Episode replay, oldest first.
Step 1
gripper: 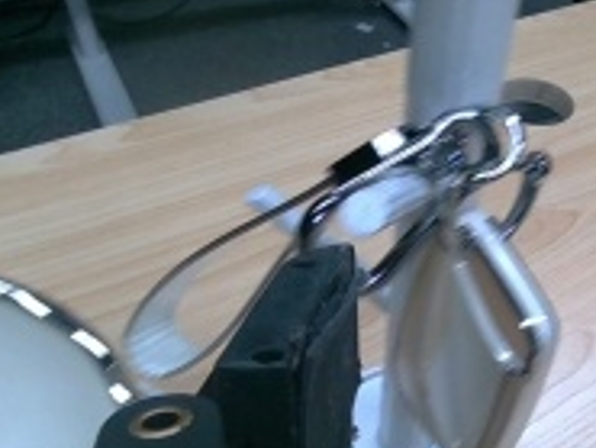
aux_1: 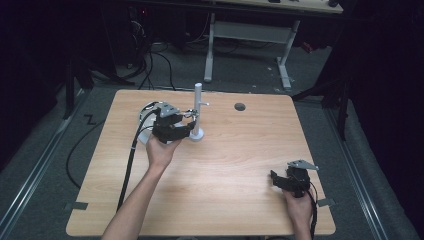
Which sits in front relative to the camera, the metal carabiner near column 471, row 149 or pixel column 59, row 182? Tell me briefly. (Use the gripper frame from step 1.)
the metal carabiner near column 471, row 149
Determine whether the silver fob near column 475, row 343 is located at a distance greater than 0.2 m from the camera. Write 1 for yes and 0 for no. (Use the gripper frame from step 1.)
0
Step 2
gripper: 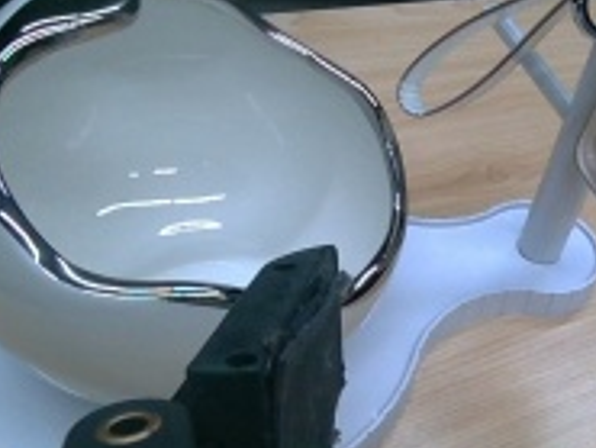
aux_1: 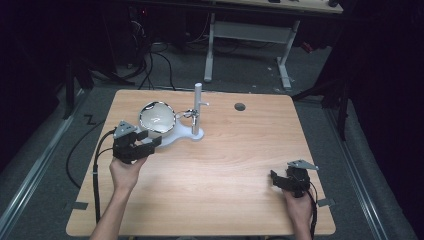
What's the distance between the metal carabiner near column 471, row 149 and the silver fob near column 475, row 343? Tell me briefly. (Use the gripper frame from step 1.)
I'd say 0.039 m.
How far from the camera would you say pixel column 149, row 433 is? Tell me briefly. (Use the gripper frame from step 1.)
Depth: 0.068 m.
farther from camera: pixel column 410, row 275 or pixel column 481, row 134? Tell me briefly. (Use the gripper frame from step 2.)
Pixel column 481, row 134 sits farther back.
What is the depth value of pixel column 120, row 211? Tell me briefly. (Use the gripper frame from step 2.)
It's 0.261 m away.
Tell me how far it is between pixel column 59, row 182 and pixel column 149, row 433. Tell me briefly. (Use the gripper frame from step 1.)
My estimate is 0.323 m.
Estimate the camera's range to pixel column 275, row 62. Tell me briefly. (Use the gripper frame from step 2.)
0.255 m or so.
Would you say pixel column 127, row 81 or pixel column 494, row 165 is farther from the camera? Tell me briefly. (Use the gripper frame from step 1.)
The farther one is pixel column 127, row 81.
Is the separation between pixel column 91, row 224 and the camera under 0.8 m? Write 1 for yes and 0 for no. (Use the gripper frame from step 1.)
1
